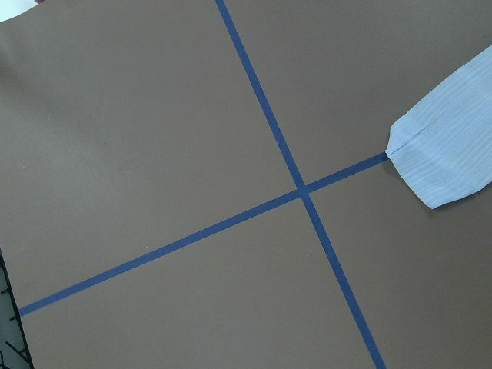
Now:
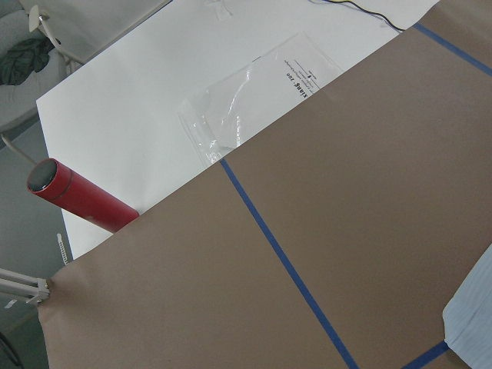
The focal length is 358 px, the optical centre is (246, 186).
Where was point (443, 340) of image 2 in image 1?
[384, 150]
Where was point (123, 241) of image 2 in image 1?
[55, 10]
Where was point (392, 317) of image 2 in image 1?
[341, 125]
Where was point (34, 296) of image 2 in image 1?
out of view
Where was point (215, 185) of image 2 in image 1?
out of view
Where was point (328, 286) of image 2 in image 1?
[285, 88]
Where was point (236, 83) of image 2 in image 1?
out of view
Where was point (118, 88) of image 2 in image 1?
out of view
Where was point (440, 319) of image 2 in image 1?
[387, 132]
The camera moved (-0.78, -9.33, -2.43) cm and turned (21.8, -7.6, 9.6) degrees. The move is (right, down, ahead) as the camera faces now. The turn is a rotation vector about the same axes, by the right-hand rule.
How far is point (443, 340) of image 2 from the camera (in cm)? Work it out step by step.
Same point in image 1: (384, 150)
Lens distortion: small
Without the rotation = (384, 150) rotated by (-21.8, 7.6, -9.6) degrees = (449, 261)
Shift in y = 261 - 340 = -79 px
Pixels from centre = 261 - 186 = 75 px
Depth = (focal length * move down - pixels from centre * move ahead) / shift = (358 * (-9.33) - 75 * (-2.43)) / (-79) = (-3340.14 - (-182.25)) / (-79) = -3157.89 / (-79) = 40.0 cm
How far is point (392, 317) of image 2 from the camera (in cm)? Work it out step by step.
Same point in image 1: (341, 125)
Lens distortion: small
Without the rotation = (341, 125) rotated by (-21.8, 7.6, -9.6) degrees = (394, 243)
Shift in y = 243 - 317 = -74 px
Pixels from centre = 243 - 186 = 57 px
Depth = (focal length * move down - pixels from centre * move ahead) / shift = (358 * (-9.33) - 57 * (-2.43)) / (-74) = (-3340.14 - (-138.51)) / (-74) = -3201.63 / (-74) = 43.3 cm
